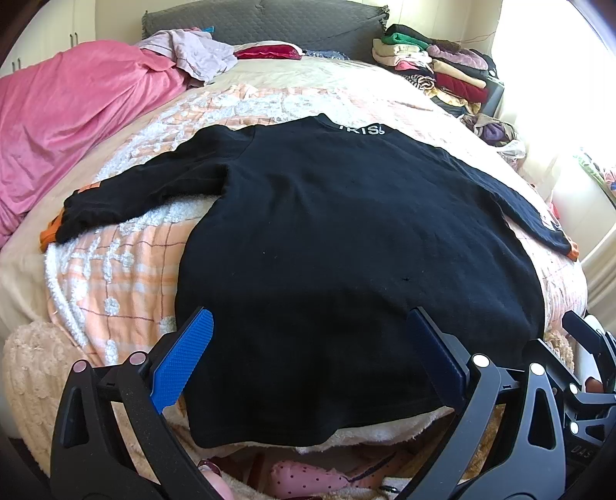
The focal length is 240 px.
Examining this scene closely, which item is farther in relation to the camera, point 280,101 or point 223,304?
point 280,101

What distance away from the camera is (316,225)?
0.718 feet

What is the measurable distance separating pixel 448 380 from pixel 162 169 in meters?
0.36

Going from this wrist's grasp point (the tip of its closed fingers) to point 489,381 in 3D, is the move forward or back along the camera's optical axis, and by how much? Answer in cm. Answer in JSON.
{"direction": "back", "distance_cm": 8.2}

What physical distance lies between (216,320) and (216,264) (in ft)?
0.14

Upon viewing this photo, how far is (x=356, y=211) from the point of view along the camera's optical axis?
24.0 cm

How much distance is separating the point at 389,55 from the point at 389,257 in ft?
6.08

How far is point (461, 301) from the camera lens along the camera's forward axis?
180 mm

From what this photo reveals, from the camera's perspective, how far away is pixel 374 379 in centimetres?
15.0

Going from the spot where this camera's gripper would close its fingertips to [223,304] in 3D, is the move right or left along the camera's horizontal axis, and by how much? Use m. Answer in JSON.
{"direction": "left", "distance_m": 0.060}

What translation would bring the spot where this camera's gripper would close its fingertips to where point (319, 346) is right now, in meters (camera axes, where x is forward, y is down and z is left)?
(0.028, 0.038, -0.009)

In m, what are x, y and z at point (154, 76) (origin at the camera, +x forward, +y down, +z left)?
(0.453, -0.495, 0.450)

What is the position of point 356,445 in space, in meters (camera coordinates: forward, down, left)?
(0.168, 0.199, -0.049)

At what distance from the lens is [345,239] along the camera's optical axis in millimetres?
211

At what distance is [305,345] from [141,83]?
2.396 ft

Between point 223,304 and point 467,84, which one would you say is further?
point 467,84

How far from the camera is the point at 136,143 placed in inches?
13.20

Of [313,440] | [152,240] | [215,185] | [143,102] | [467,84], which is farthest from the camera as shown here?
[467,84]

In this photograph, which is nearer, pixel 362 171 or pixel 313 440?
pixel 313 440

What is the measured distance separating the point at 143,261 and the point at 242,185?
128 mm

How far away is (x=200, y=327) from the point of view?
96mm

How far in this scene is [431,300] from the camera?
17.7cm

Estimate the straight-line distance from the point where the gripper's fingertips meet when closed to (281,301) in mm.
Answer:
42

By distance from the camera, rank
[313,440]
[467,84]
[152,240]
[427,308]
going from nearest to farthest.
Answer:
[313,440]
[427,308]
[152,240]
[467,84]

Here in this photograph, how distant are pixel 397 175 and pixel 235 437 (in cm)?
35.5

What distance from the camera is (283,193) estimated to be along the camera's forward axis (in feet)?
0.81

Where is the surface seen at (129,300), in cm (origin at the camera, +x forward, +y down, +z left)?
(16.2, 4.9, 15.7)
